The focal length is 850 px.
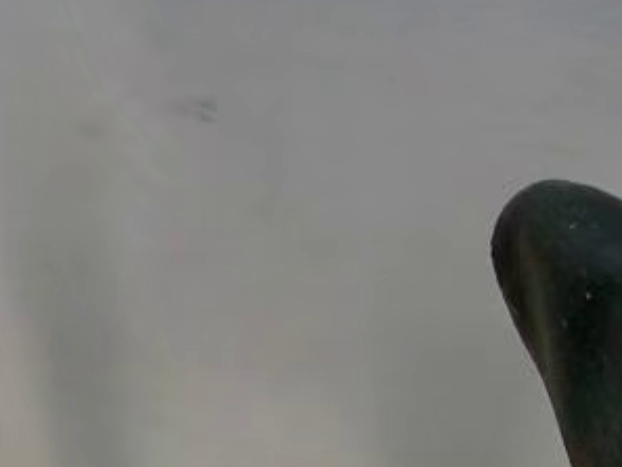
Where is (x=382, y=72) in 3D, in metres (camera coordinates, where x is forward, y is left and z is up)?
(0.416, -0.033, 0.078)

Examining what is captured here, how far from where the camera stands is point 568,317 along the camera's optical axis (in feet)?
0.302

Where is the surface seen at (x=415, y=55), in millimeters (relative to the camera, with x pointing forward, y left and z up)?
(406, -48, 84)

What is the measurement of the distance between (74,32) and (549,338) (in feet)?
1.352

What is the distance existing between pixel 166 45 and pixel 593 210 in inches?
14.81

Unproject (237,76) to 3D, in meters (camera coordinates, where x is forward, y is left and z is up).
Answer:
(0.442, 0.039, 0.083)

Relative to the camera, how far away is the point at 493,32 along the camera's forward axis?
1.279 feet

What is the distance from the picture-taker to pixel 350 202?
1.530ft

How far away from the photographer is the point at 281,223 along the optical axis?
0.491 meters

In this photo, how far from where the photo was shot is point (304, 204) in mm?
477

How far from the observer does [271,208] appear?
0.487 metres

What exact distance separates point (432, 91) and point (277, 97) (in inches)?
3.13

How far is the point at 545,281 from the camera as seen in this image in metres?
0.096

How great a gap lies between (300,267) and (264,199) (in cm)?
4.8

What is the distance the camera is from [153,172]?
1.634ft

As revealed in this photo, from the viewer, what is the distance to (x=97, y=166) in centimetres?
50.8
